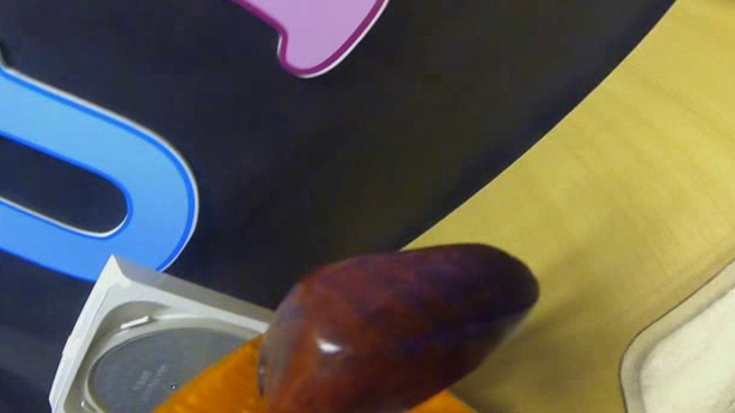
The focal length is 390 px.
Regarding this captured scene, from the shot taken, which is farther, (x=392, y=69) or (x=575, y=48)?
(x=575, y=48)

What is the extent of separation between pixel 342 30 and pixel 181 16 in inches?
4.66

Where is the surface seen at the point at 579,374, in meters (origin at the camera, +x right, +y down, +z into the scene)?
(0.225, 0.196, 0.316)

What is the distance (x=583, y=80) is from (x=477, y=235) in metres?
0.27

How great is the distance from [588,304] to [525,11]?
334 millimetres

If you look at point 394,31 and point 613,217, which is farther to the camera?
point 613,217

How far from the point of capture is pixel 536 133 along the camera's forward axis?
0.45m

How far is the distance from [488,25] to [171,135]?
29.7 cm

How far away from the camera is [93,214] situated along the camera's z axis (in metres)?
0.32

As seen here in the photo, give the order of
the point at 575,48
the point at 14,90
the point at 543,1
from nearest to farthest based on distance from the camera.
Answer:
1. the point at 14,90
2. the point at 543,1
3. the point at 575,48

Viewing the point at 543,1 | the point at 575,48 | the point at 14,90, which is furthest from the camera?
the point at 575,48

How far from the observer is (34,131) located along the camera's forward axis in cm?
23.0

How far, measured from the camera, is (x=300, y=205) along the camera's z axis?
1.307ft

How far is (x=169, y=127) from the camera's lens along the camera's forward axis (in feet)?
0.90

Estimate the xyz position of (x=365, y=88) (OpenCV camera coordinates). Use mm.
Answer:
(0, -111, 308)

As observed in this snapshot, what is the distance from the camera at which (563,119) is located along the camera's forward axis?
480 mm

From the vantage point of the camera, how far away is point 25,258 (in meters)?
0.30

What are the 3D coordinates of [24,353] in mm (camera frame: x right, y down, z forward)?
(-472, 269, 352)

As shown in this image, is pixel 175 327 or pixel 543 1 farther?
pixel 543 1

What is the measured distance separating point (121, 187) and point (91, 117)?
0.09 metres

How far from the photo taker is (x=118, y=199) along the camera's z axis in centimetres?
31.4

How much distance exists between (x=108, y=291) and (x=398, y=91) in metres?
0.29

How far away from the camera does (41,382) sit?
386mm
